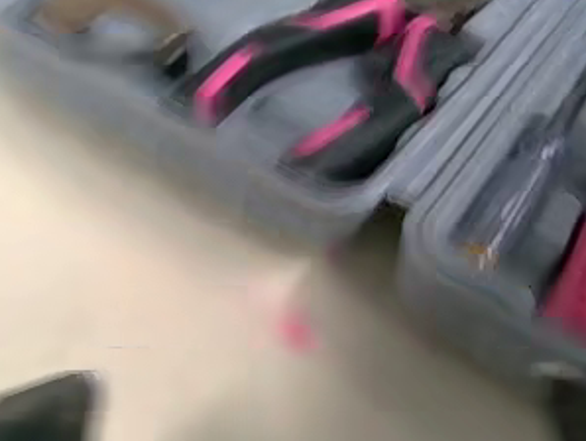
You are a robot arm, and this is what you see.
Query: What's the camera's distance to the spot at pixel x=435, y=95?
Result: 225 millimeters.
Query: What's the camera's distance to the spot at pixel x=217, y=73?
Result: 198 millimeters.
Query: What's the camera's distance to the spot at pixel x=394, y=308?
Result: 179 millimeters.
Query: What's the camera's distance to the spot at pixel x=152, y=264?
Result: 167 millimeters.
Query: What's the camera's distance to the spot at pixel x=201, y=154?
Result: 184 millimeters.
Query: What's the camera's distance to the spot at pixel x=455, y=6?
Result: 264 millimeters.
Query: Could you check if the spot at pixel x=411, y=146 is closer to the camera than 400 millimeters? Yes or no?
Result: yes
